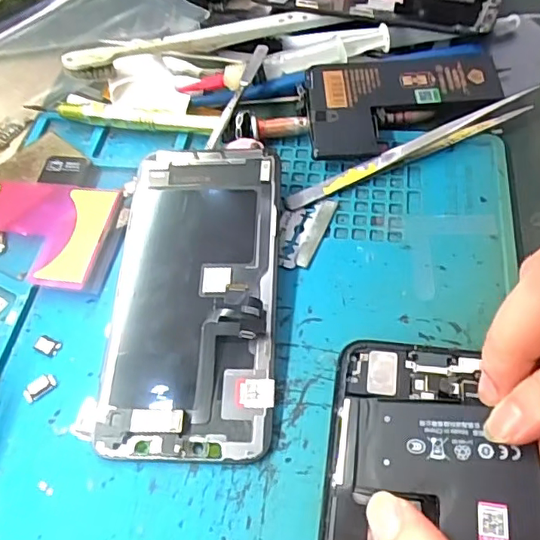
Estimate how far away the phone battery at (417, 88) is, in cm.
26.9
